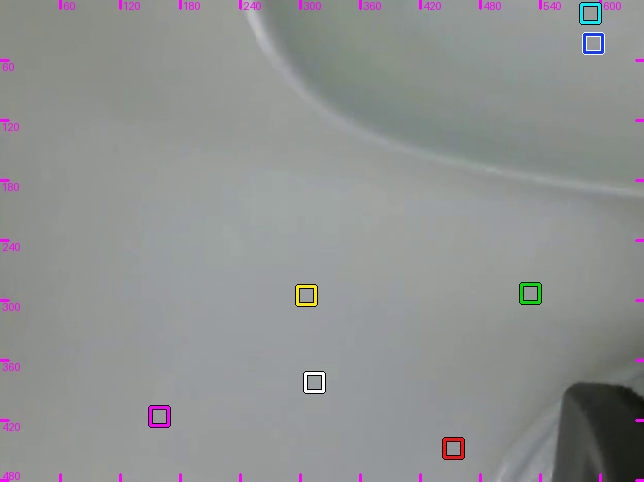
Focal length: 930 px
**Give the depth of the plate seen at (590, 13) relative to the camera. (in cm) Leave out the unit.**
19.8

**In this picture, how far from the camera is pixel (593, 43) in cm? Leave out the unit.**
20.1

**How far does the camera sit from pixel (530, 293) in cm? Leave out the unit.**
22.9

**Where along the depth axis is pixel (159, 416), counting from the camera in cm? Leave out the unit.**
21.2

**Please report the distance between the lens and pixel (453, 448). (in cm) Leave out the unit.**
23.1

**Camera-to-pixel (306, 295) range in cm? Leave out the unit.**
21.6

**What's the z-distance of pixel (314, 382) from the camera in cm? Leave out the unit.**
22.0

